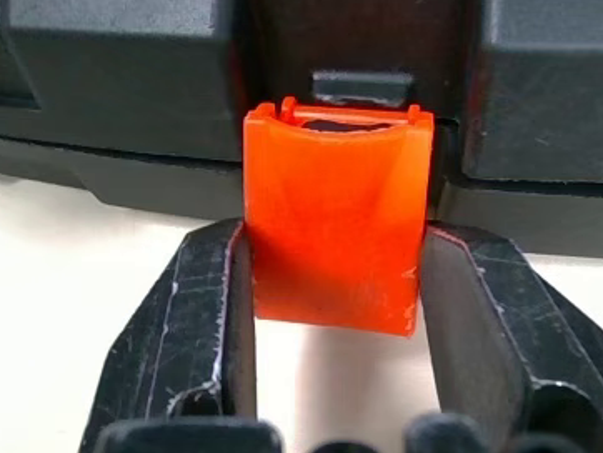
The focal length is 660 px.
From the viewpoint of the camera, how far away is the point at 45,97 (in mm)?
120

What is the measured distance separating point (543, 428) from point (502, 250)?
0.036 metres

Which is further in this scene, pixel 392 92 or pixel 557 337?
pixel 392 92

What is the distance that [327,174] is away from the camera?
0.352ft

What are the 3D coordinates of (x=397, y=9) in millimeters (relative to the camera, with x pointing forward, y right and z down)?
(102, 15, -34)

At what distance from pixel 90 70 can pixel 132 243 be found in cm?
4.6

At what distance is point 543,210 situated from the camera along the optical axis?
11.4 cm

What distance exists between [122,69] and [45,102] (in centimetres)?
2.1

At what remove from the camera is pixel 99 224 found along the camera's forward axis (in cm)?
15.1

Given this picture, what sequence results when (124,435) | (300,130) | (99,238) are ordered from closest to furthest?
(124,435) → (300,130) → (99,238)

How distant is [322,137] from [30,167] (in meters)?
0.078

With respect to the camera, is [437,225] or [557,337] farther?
[437,225]

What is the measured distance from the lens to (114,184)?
137 millimetres

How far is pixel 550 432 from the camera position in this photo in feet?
0.218

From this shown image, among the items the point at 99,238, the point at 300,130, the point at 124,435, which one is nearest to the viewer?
the point at 124,435

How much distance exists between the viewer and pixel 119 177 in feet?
0.439

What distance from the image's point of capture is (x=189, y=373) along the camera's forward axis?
0.210 ft

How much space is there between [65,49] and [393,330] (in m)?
0.073

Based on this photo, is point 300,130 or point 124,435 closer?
point 124,435

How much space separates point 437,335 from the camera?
0.101 metres

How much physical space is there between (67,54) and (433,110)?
6.3 centimetres

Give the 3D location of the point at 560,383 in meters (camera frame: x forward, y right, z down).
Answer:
(0.064, 0.025, 0.015)

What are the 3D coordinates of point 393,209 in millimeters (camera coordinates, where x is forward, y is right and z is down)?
(108, 15, -3)
